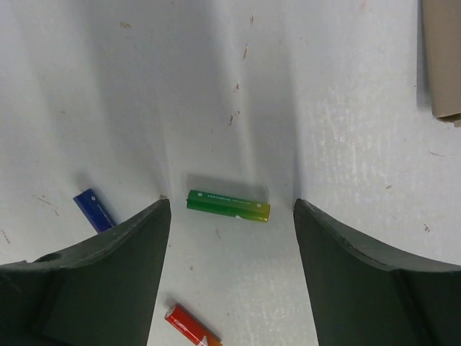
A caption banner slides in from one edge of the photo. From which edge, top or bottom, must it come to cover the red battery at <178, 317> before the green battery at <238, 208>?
bottom

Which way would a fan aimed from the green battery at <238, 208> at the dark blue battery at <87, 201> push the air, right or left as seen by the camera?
left

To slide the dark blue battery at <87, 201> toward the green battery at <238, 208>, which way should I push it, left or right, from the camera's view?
right

